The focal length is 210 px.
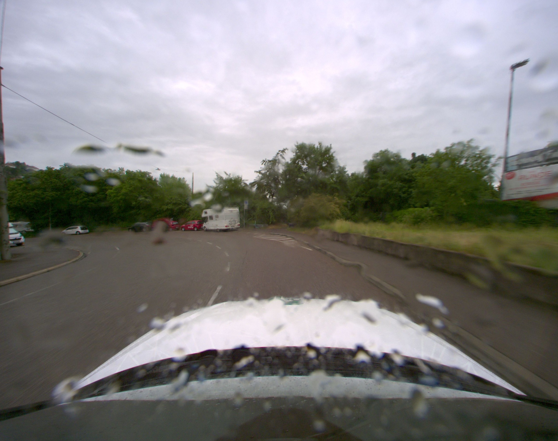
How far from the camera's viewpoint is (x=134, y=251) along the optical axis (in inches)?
572

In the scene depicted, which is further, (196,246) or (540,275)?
(196,246)

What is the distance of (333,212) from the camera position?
17782 millimetres

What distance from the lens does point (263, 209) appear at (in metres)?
28.2

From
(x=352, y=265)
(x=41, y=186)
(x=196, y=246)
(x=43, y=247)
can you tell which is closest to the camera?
(x=352, y=265)

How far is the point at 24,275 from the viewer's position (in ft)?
24.5

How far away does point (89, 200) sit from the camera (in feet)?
123

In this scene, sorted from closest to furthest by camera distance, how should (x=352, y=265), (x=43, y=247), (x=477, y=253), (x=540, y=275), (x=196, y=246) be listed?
(x=540, y=275), (x=477, y=253), (x=352, y=265), (x=196, y=246), (x=43, y=247)

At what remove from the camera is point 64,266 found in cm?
971

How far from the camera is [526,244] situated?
418cm

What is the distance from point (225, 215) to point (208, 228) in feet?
14.2

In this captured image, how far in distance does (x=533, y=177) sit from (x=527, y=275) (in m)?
14.1

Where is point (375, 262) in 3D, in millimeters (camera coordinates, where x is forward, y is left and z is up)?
(6204, -2765, -1275)

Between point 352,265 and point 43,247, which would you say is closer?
point 352,265

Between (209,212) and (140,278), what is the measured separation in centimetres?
2182

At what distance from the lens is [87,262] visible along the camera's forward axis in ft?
35.2

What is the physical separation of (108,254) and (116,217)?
1370 inches

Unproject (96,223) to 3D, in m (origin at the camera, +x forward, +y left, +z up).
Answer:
(39.91, 35.70, -0.82)

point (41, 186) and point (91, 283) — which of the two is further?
point (41, 186)

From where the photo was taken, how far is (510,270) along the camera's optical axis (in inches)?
144

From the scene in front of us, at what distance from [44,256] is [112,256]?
6.22 m

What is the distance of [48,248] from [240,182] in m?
23.6

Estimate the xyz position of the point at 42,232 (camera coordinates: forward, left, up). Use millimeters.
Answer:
(43851, 50464, -2665)
